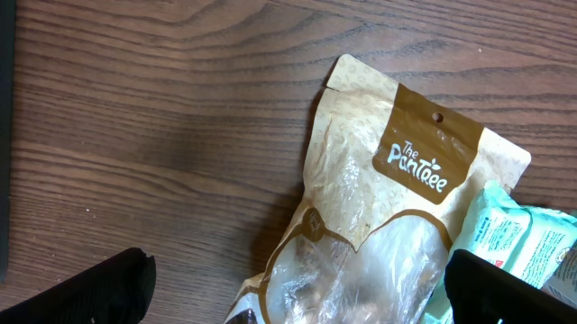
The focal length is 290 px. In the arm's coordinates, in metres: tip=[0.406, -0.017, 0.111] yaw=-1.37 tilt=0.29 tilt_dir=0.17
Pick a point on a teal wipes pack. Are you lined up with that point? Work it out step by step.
Teal wipes pack: at (521, 237)
Where the gripper would land: (287, 182)
Error right in the picture: about 0.147 m
Error up in the picture: about -0.025 m
Picture right, in the arm's axes = (cos(yaw), sin(yaw)) = (cos(-1.37), sin(-1.37)) = (0.199, -0.980)
Picture up, in the arm's axes = (-sin(yaw), cos(yaw)) = (0.980, 0.199)
Move = error right * picture right + error up * picture up = 0.147 * (0.199, -0.980) + (-0.025) * (0.980, 0.199) = (0.005, -0.149) m
New position = tip + move = (0.406, -0.017) + (0.005, -0.149) = (0.411, -0.166) m
Length of the move = sqrt(0.005^2 + (-0.149)^2) = 0.149 m
Lined up (within 0.02 m)? 0.149 >= 0.02, so no
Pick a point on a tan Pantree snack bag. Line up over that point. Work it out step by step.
Tan Pantree snack bag: at (403, 158)
Where the gripper would land: (287, 182)
Error right in the picture: about 0.072 m
Error up in the picture: about 0.022 m
Picture right, in the arm's axes = (cos(yaw), sin(yaw)) = (cos(-1.37), sin(-1.37)) = (0.199, -0.980)
Picture up, in the arm's axes = (-sin(yaw), cos(yaw)) = (0.980, 0.199)
Move = error right * picture right + error up * picture up = 0.072 * (0.199, -0.980) + 0.022 * (0.980, 0.199) = (0.036, -0.066) m
New position = tip + move = (0.406, -0.017) + (0.036, -0.066) = (0.442, -0.083) m
Length of the move = sqrt(0.036^2 + (-0.066)^2) = 0.075 m
Lined up to begin with (within 0.02 m)? 0.075 >= 0.02, so no
